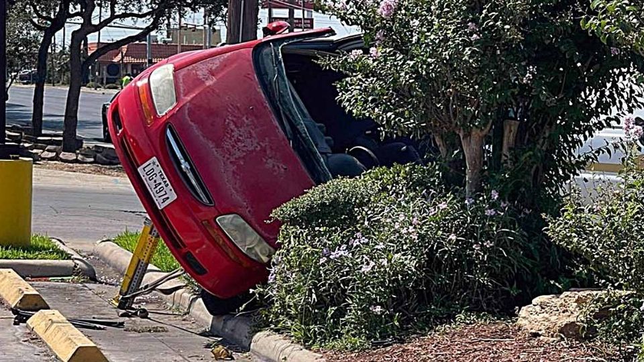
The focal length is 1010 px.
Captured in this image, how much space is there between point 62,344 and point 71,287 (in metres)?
2.71

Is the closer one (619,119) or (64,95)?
(619,119)

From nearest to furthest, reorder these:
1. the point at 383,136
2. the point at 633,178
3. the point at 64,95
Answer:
the point at 633,178, the point at 383,136, the point at 64,95

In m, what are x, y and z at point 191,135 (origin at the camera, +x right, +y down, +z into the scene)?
(-0.96, -0.33, 7.43)

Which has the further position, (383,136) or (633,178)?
(383,136)

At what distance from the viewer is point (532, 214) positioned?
6.77 metres

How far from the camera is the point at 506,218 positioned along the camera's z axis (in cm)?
647

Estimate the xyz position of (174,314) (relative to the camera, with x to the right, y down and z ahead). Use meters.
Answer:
(-1.23, 1.10, 8.37)

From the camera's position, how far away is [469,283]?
6488 mm

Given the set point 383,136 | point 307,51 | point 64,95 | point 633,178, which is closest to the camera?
point 633,178

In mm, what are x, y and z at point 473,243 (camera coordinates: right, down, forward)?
(964, 400, 6430)

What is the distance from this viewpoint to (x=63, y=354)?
6344 mm

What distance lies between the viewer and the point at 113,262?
411 inches

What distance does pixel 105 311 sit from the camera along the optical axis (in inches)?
323

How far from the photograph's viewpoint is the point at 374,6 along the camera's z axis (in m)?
6.90

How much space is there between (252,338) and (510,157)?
2.16m

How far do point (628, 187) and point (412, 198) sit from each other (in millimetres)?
1622

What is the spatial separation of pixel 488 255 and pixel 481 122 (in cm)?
87

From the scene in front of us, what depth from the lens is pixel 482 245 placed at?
6414 millimetres

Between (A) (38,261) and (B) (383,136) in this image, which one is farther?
(A) (38,261)

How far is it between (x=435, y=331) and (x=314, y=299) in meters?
0.84

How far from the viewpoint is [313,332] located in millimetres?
6539

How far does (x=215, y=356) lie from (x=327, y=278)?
0.98 metres
